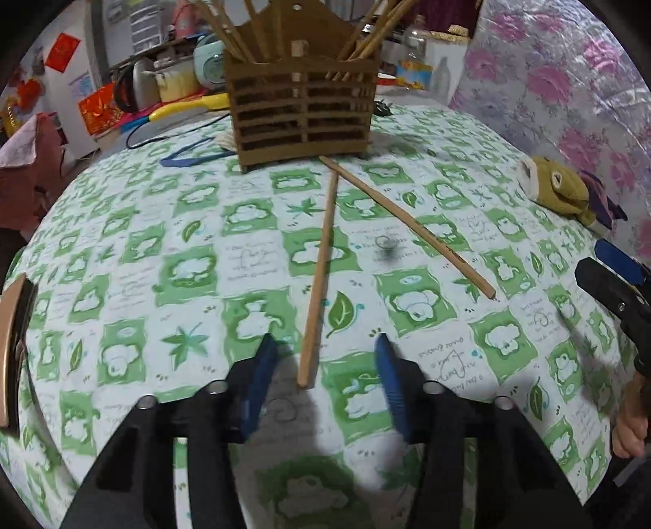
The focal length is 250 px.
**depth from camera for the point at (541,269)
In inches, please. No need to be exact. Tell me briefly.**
6 inches from the camera.

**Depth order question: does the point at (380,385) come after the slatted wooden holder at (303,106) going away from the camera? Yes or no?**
No

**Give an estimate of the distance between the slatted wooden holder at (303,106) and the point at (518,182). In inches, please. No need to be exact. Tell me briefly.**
Somewhere around 12 inches.

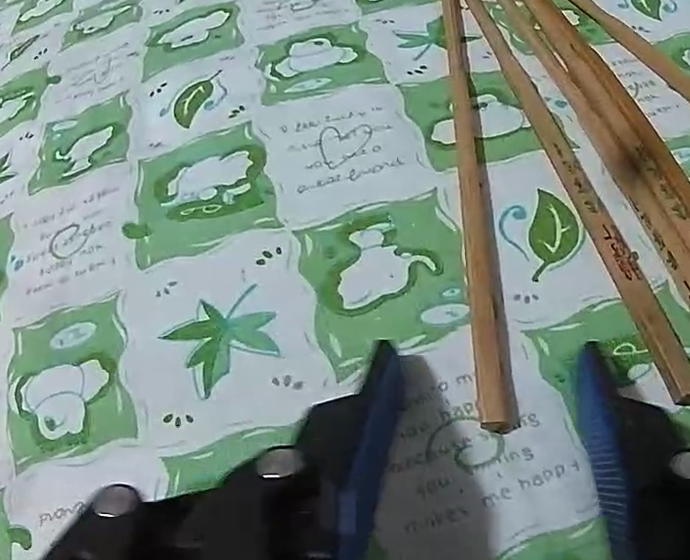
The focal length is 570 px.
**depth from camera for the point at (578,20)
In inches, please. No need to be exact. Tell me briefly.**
8 inches from the camera.

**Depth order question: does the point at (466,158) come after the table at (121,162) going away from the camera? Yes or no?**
No

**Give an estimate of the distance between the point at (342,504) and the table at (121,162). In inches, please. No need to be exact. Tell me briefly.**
Somewhere around 6 inches.

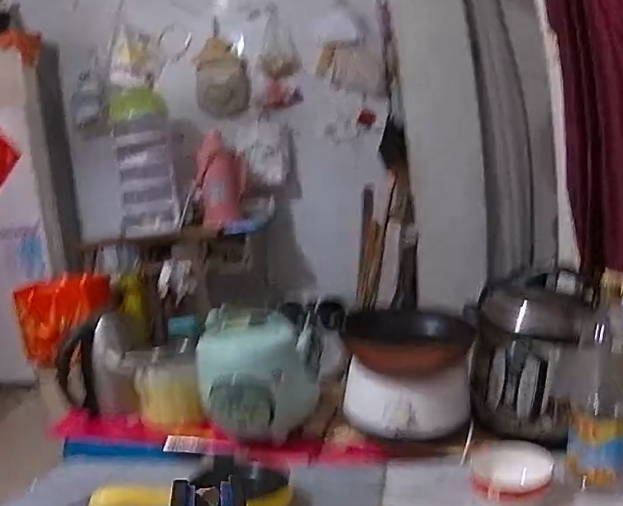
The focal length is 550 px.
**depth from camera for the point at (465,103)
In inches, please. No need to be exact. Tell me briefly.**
84 inches from the camera.

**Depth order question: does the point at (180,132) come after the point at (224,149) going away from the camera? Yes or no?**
Yes

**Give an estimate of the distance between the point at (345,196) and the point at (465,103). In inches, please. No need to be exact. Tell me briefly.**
Somewhere around 27 inches.

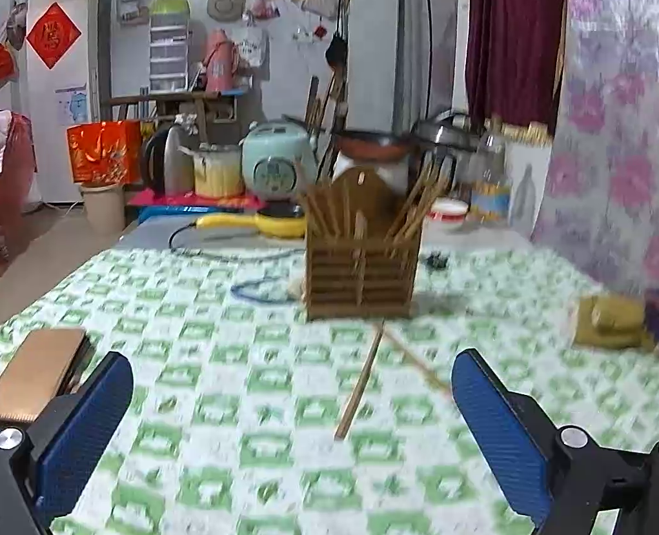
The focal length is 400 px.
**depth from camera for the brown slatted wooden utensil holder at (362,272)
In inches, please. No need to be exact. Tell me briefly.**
20 inches from the camera.

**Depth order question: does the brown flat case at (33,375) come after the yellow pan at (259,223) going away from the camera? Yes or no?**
No

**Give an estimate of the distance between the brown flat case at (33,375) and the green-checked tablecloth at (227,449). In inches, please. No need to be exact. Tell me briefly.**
Somewhere around 9 inches.

